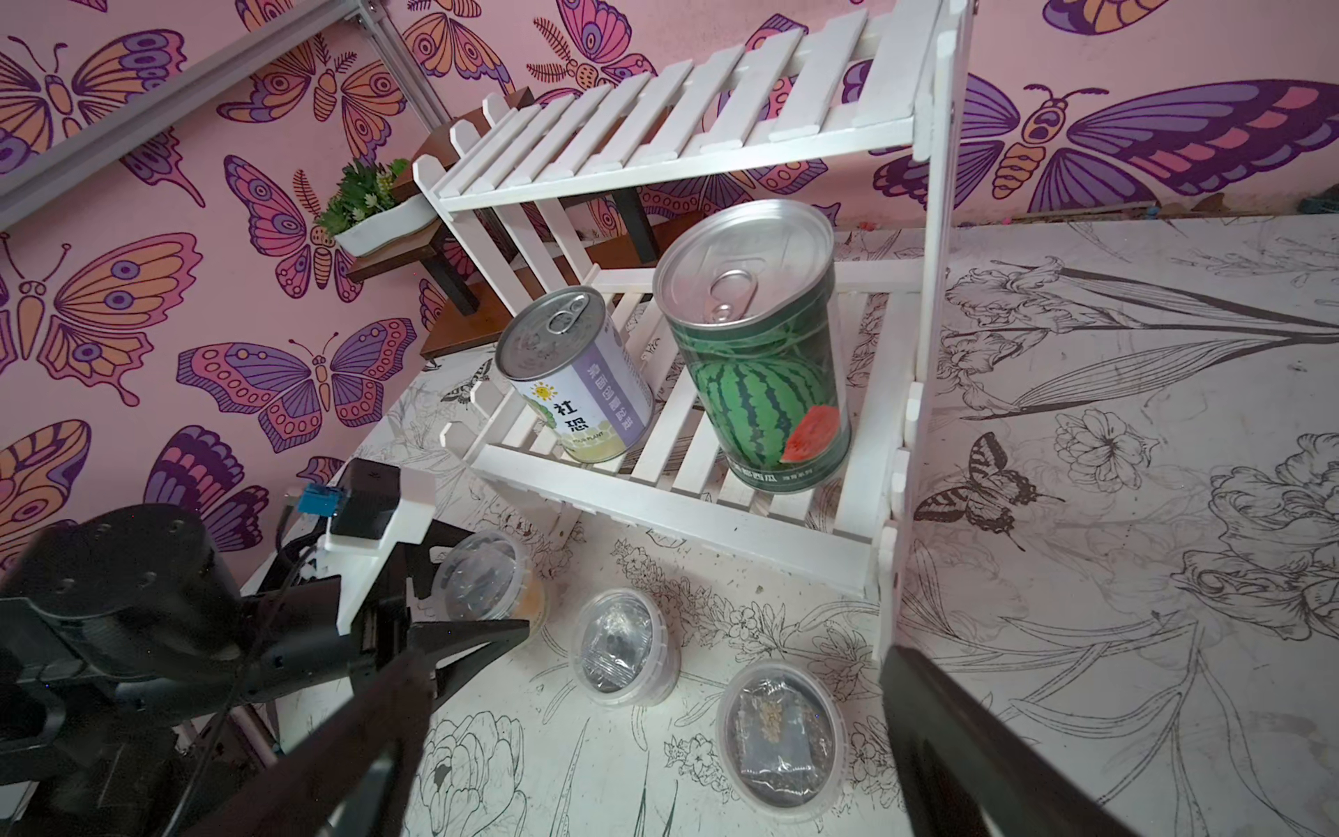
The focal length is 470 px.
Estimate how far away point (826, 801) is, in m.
0.24
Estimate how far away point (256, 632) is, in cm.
25.5
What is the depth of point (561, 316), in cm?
29.4
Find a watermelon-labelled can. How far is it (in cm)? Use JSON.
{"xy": [746, 280], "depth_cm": 19.1}
